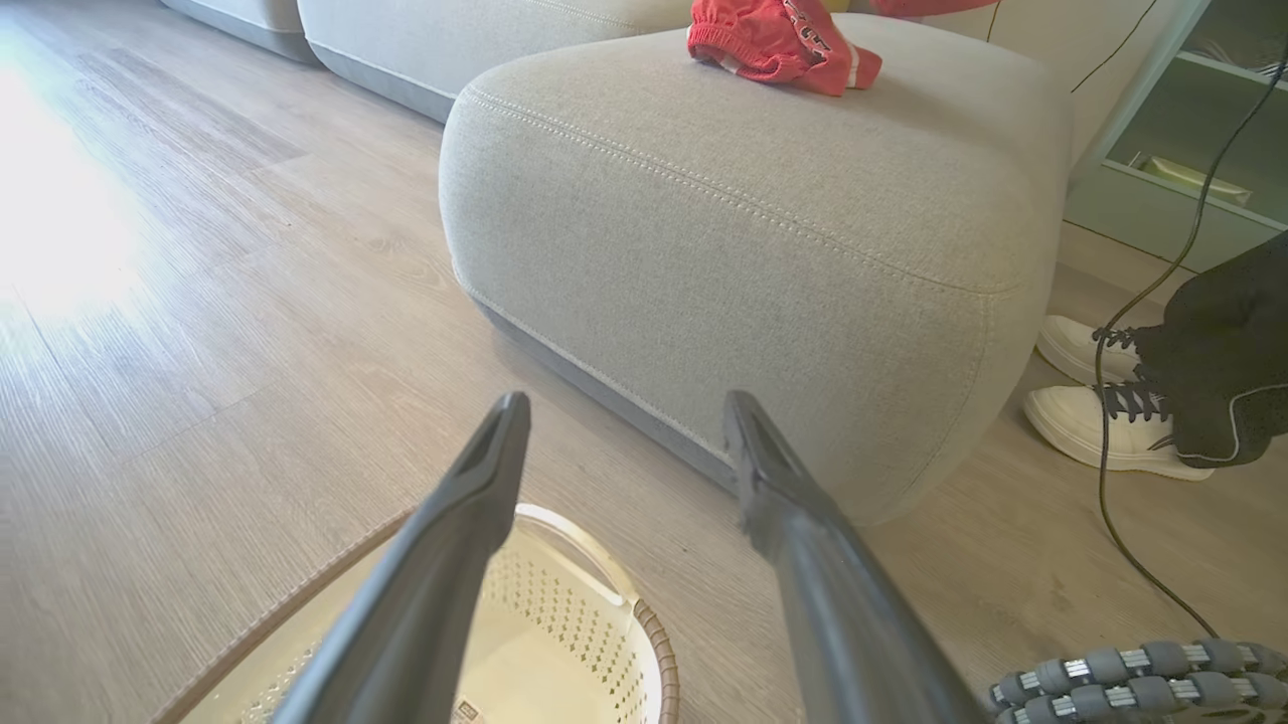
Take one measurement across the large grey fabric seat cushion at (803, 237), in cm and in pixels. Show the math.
Actual size ≈ 52.4 cm
Opposite edges: (456, 106), (1038, 326)
Size in pixels = √((1038 - 456)² + (326 - 106)²) = 622 px
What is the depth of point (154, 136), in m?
1.04
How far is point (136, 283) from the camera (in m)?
0.70
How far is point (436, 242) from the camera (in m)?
0.86
